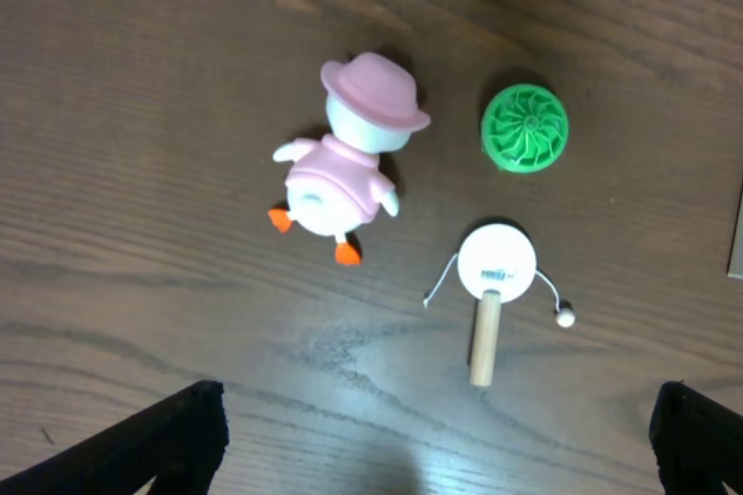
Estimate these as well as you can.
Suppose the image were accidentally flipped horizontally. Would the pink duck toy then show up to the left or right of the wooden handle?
Right
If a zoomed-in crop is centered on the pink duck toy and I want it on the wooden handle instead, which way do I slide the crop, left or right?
Right
